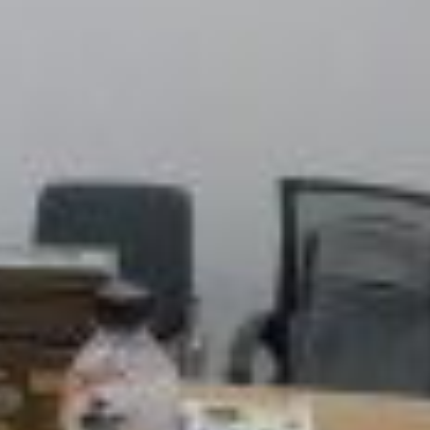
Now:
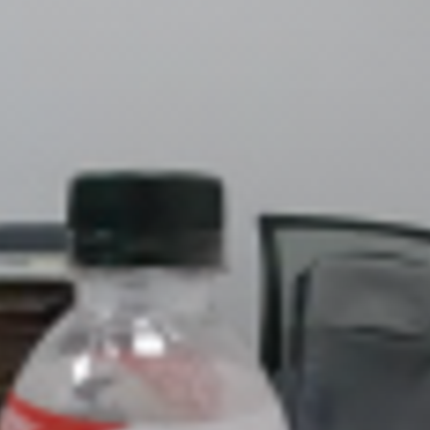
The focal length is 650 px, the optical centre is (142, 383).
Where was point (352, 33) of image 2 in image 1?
[373, 11]
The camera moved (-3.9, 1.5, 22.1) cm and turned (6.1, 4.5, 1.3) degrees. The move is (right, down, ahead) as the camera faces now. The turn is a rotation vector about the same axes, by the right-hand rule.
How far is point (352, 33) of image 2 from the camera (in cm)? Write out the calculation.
Match in image 1: (373, 11)
Lens distortion: too large to triangulate
Depth ≈ 137.1 cm
